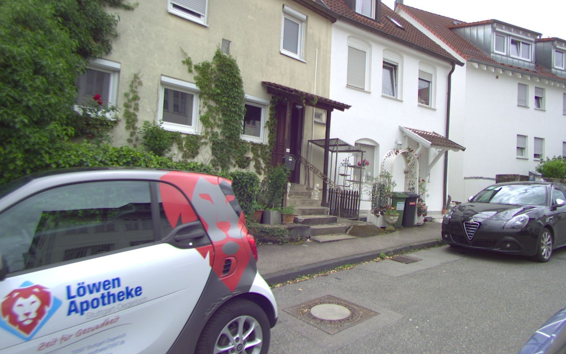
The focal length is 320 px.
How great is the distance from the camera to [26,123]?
413cm

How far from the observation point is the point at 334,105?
8288 mm

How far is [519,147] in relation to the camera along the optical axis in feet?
55.1

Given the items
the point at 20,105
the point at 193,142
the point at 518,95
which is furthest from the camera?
the point at 518,95

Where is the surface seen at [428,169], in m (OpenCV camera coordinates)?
(5.38, -0.26, 11.75)

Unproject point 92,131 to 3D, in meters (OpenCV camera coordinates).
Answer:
(-3.30, -0.76, 5.62)

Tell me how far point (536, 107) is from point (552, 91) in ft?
5.20

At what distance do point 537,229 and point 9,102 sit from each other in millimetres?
8032

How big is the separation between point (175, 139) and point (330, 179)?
12.4 feet

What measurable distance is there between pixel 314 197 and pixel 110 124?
471 centimetres

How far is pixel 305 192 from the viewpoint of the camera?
8266 mm

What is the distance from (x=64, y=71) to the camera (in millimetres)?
4283

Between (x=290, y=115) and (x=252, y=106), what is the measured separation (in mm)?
2448

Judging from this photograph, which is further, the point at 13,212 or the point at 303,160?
the point at 303,160

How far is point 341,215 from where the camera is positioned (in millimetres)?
8549

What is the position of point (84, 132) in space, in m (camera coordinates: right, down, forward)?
(-3.58, -0.77, 5.83)

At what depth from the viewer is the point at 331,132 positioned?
379 inches

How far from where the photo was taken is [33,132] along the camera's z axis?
4.05 meters

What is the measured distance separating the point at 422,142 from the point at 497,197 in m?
3.14

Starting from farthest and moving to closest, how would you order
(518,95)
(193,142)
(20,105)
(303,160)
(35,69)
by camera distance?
(518,95) > (303,160) > (193,142) > (35,69) > (20,105)

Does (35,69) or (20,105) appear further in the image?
(35,69)

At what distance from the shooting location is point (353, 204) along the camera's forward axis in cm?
900

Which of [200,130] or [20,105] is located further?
[200,130]
